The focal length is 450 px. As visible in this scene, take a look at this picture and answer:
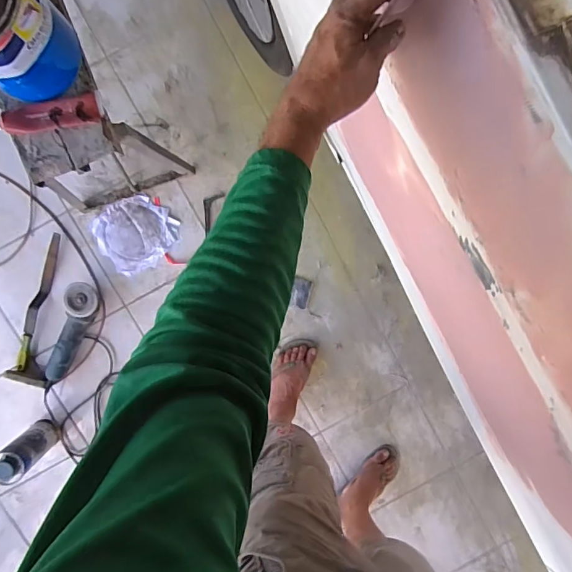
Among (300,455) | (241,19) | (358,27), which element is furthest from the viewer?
(241,19)

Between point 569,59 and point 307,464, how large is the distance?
64.6 centimetres

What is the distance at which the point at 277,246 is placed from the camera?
348 mm

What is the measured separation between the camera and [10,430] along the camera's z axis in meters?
1.424

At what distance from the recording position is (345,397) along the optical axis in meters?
1.347

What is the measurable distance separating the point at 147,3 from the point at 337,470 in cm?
146.0

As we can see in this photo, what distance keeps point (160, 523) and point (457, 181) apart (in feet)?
1.381

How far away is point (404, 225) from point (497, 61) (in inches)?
13.19

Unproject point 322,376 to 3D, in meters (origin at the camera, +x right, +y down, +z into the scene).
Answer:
(0.110, 0.274, 1.343)

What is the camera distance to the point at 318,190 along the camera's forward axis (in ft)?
4.035

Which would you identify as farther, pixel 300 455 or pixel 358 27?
pixel 300 455

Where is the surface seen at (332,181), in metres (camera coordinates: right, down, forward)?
(0.128, -0.289, 1.234)

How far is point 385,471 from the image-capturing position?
135.4 centimetres

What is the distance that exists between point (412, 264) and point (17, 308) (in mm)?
1152

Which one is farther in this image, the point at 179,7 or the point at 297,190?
the point at 179,7

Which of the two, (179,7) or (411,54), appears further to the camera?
(179,7)

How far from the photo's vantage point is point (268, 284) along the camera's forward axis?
34.5cm

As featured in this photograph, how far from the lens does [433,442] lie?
136.6 centimetres

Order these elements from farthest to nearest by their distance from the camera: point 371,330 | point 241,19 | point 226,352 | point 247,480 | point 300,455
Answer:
point 371,330
point 241,19
point 300,455
point 226,352
point 247,480

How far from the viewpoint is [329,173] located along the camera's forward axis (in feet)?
4.026

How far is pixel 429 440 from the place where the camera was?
136.4 cm

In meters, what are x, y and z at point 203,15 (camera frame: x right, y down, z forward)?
(-0.230, -0.753, 1.239)

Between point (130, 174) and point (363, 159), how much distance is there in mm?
752
